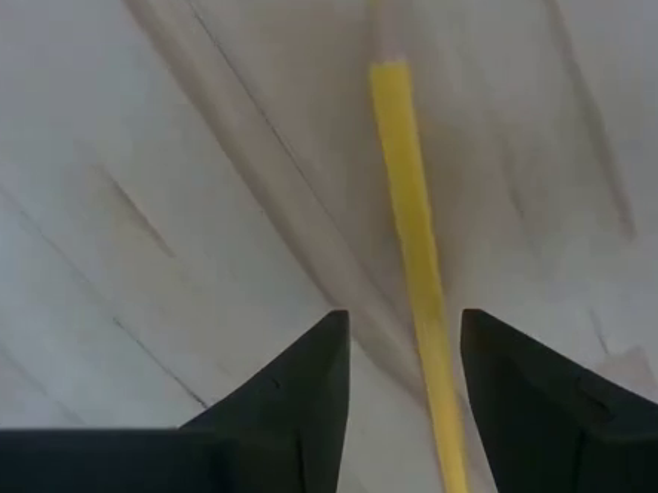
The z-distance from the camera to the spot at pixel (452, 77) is 10.0 cm.
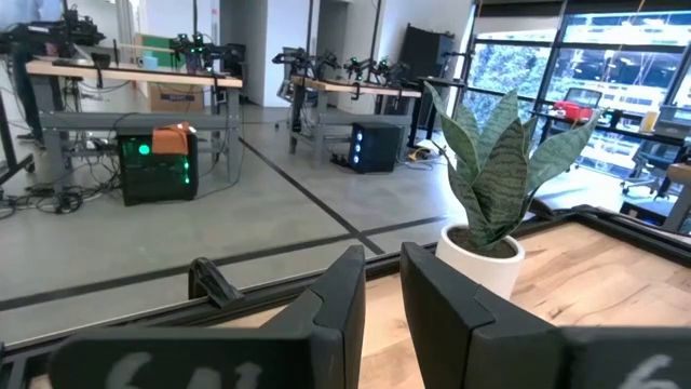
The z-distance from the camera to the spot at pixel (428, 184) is 365.1 cm.
